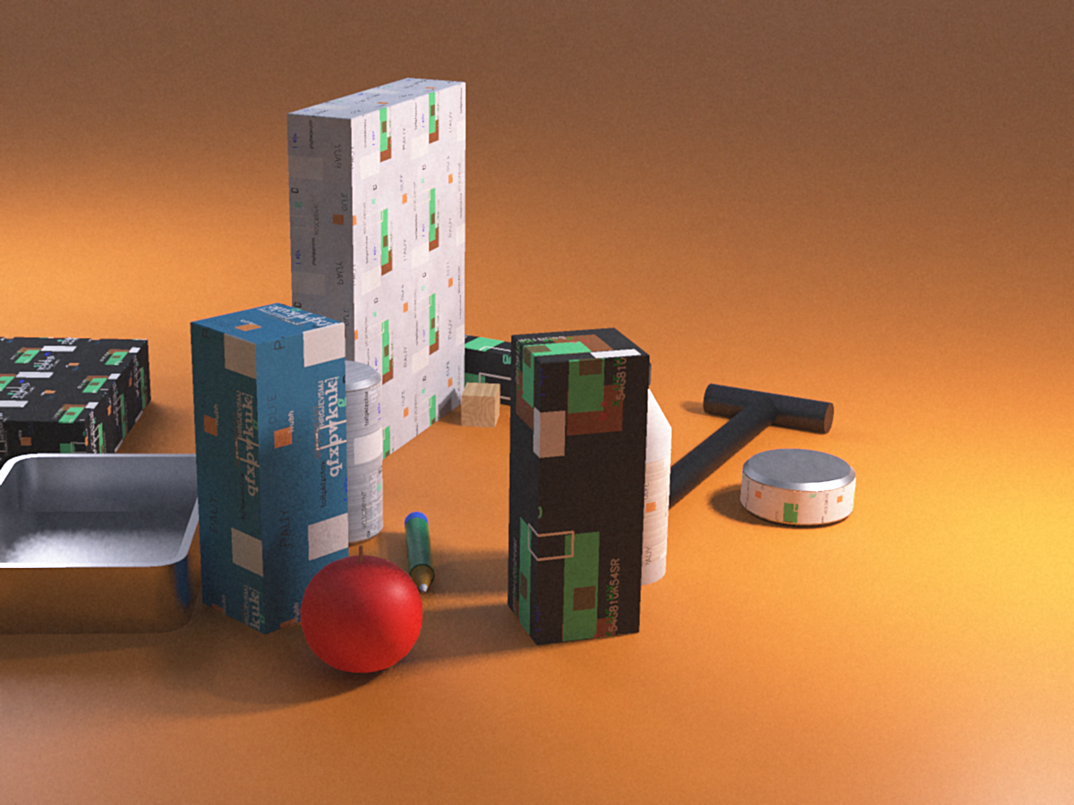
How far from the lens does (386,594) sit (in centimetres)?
107.9

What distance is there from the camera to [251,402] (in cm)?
111.0

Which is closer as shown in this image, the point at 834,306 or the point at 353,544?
the point at 353,544

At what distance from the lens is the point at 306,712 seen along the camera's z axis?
1059 mm

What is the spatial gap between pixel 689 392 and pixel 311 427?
1.910 ft

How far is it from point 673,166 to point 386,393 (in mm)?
1321

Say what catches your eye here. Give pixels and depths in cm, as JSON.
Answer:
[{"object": "box", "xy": [268, 458], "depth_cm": 112.3}]

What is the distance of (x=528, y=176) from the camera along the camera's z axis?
260.0cm

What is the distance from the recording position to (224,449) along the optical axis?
1.142m

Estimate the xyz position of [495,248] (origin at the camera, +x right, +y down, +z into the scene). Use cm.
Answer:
(-5.0, -18.5, 217.6)

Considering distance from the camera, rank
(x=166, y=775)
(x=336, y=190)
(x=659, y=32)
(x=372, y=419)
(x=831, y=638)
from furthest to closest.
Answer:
(x=659, y=32) → (x=336, y=190) → (x=372, y=419) → (x=831, y=638) → (x=166, y=775)

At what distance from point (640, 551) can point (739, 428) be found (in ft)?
1.175

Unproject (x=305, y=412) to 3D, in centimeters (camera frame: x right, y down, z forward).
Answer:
(-14.5, 0.6, 113.7)

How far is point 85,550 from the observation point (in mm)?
1273

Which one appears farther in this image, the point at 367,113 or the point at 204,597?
the point at 367,113

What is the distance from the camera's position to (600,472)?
1.123 meters

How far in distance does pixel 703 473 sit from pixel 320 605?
42.2cm

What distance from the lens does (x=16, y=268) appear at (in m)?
2.042
